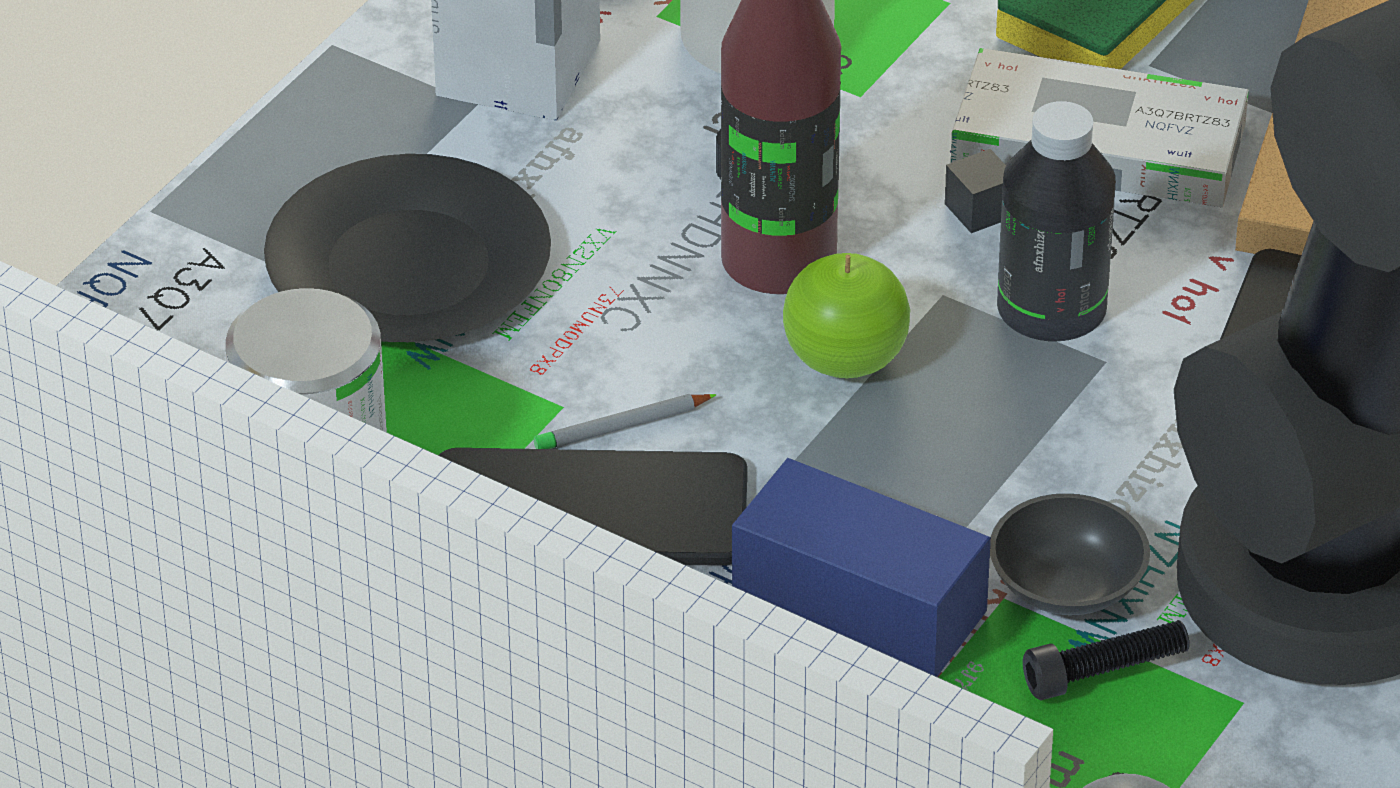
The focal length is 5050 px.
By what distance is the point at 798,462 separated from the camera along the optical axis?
2.425 m

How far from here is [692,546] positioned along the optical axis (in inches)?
96.24

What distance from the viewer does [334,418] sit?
6.140 feet

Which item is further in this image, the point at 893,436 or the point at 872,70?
the point at 872,70

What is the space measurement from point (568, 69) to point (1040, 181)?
0.311 meters

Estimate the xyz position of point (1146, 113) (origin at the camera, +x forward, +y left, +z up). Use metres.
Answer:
(2.659, -0.235, 0.148)

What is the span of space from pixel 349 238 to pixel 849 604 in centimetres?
38.7

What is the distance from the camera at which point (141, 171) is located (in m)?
4.066

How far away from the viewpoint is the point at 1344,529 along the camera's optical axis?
232.4 cm

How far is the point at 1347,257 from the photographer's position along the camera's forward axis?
2.224 m

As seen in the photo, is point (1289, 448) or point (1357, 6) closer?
point (1289, 448)

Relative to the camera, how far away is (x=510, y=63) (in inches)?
105.36

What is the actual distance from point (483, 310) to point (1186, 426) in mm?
394

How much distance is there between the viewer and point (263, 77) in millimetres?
4153

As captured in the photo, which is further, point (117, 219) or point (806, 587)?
point (117, 219)

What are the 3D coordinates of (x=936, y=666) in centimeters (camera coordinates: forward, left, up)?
(238.3, -11.2, -12.9)

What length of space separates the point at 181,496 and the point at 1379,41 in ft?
1.829
